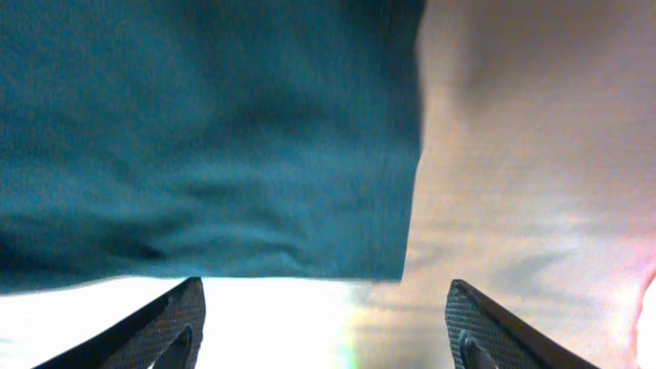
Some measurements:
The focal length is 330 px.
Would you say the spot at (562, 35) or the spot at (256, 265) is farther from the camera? The spot at (256, 265)
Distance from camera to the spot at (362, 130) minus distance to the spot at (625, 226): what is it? Around -4.8 cm
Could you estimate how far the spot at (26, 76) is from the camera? Around 11.4 cm
